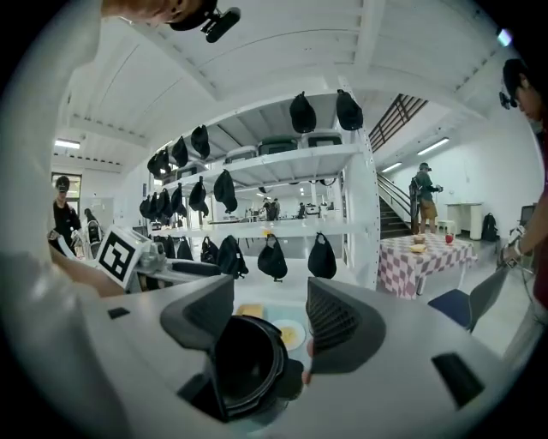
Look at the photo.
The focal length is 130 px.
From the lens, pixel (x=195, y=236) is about 87.1 cm away.
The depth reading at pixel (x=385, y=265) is 85.7 cm.
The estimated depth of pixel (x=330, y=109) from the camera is 75.4 cm.
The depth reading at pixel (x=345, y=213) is 112.9 cm.
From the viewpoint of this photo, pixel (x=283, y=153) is 68.2 cm away.
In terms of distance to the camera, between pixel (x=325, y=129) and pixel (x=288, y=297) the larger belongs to pixel (x=325, y=129).
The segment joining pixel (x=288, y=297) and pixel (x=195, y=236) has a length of 76.2 cm.
